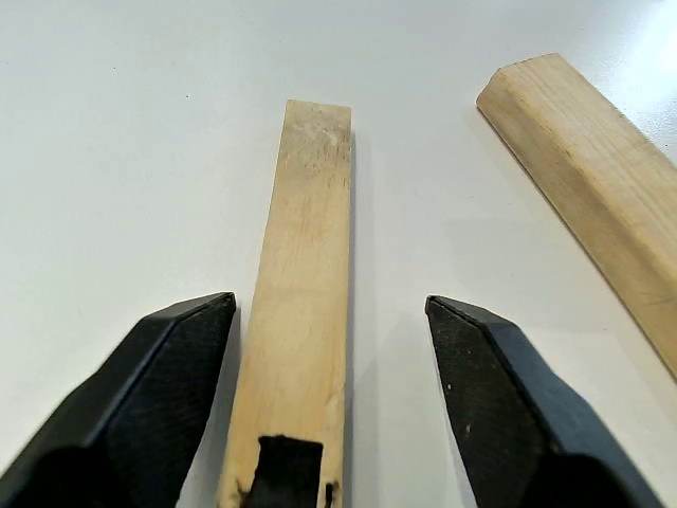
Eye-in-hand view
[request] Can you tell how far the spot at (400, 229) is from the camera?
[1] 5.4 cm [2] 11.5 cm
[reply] [2]
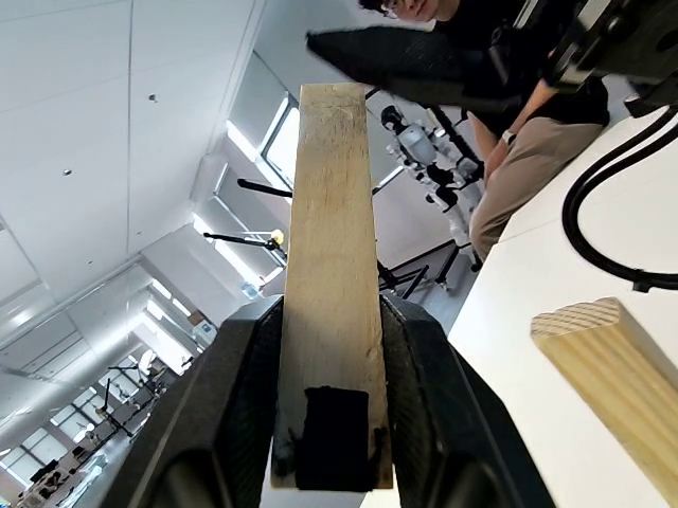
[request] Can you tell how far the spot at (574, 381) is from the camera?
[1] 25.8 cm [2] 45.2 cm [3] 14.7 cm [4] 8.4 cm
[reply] [3]
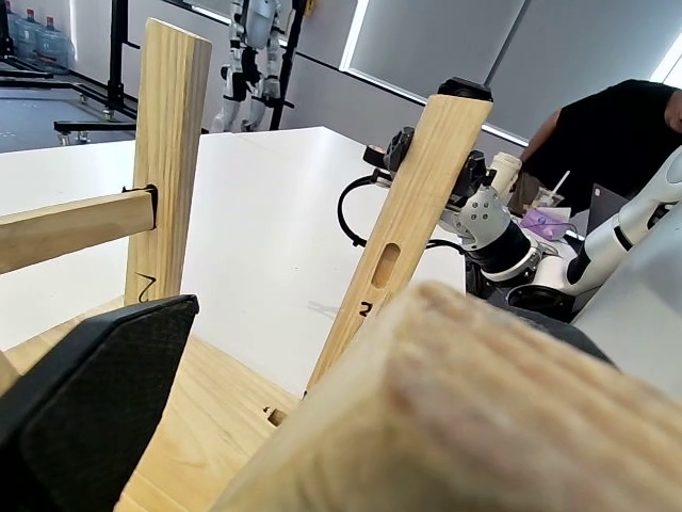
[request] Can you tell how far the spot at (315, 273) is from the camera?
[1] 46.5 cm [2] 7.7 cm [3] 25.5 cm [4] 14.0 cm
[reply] [1]
